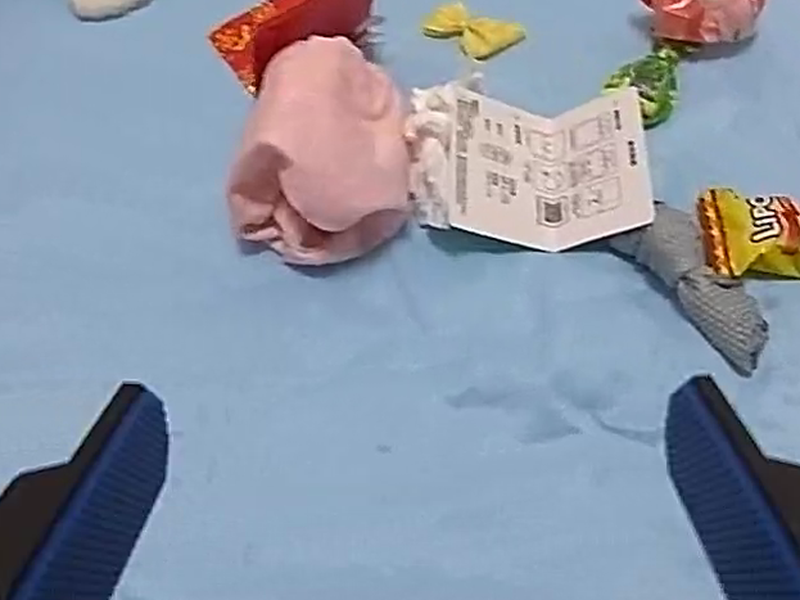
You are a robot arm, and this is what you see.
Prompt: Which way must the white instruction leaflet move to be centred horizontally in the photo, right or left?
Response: Left.

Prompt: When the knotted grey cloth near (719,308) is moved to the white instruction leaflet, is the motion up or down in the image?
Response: Up.

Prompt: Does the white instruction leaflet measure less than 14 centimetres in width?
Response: Yes.

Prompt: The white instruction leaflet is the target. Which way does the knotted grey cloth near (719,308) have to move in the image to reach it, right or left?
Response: Left.

